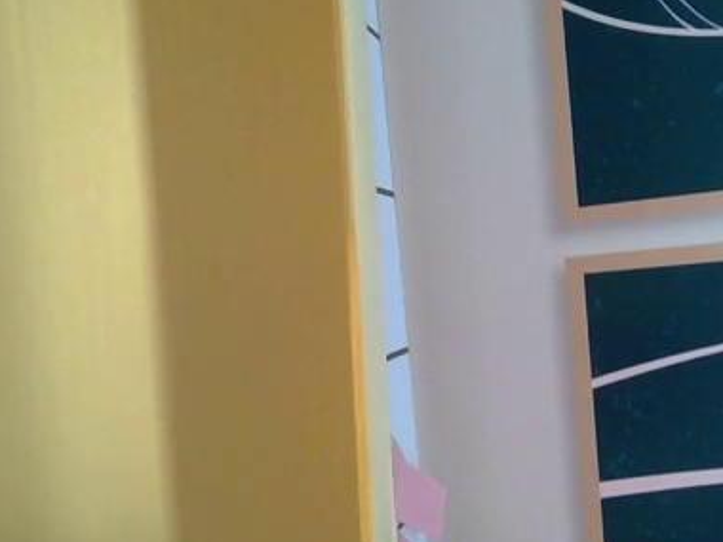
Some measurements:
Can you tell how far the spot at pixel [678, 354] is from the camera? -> 18.7 in
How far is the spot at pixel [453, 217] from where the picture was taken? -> 20.4 in
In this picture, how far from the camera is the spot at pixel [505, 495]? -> 19.9 in
